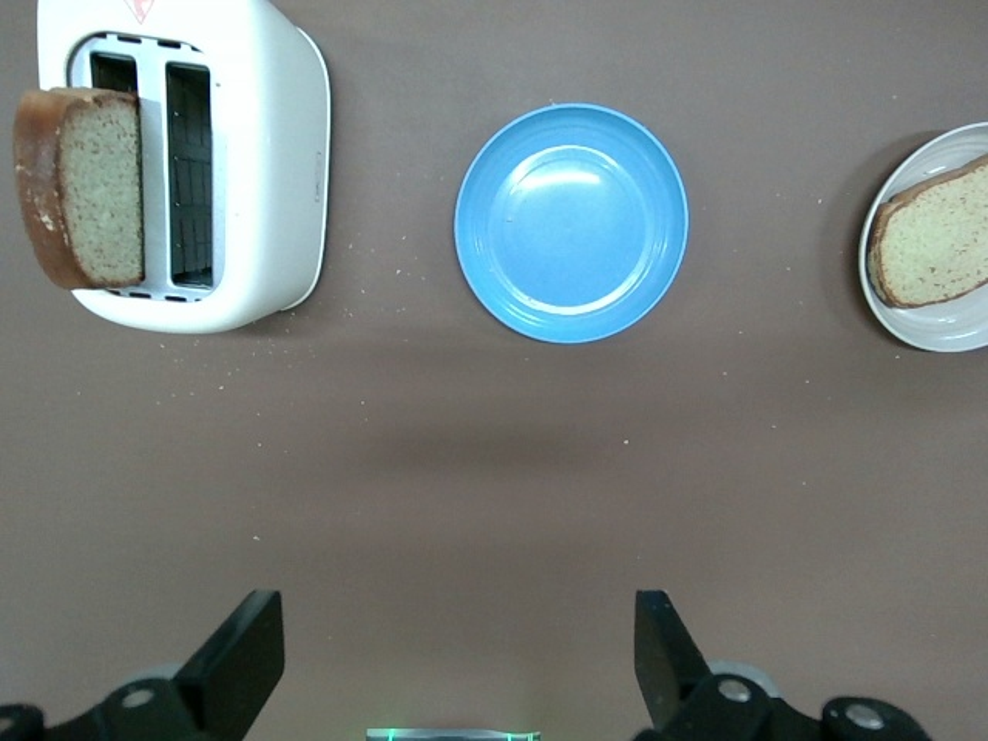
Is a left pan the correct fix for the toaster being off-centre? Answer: yes
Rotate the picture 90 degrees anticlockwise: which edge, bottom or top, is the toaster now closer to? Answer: bottom
